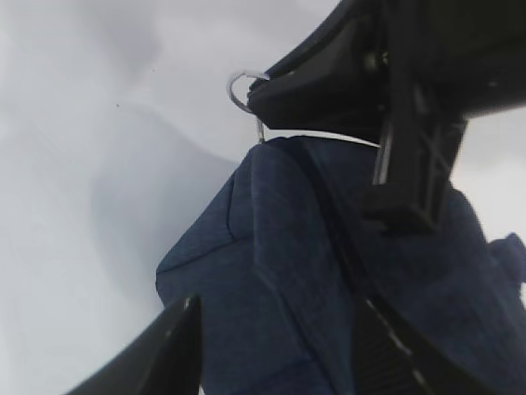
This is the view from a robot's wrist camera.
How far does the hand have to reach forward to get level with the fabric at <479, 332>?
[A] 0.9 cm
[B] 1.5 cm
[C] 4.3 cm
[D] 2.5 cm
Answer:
D
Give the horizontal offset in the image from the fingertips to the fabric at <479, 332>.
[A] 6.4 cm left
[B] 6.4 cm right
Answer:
B
